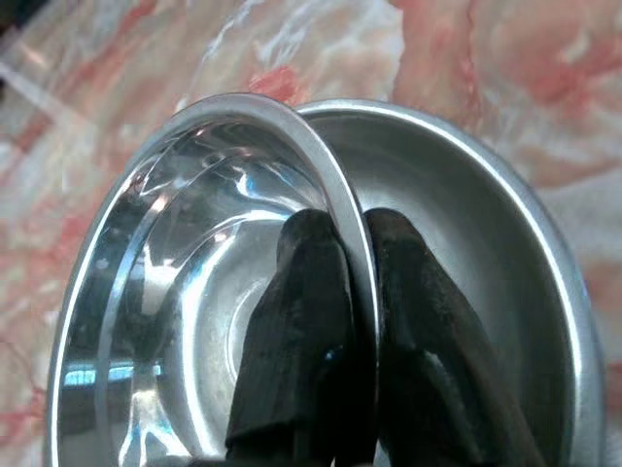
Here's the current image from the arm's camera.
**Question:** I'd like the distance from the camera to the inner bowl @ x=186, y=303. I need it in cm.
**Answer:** 16.9 centimeters.

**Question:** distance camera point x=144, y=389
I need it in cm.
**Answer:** 16.3 centimeters.

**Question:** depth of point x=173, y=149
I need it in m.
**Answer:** 0.142 meters.

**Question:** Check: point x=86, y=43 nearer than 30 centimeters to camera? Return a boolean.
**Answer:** False

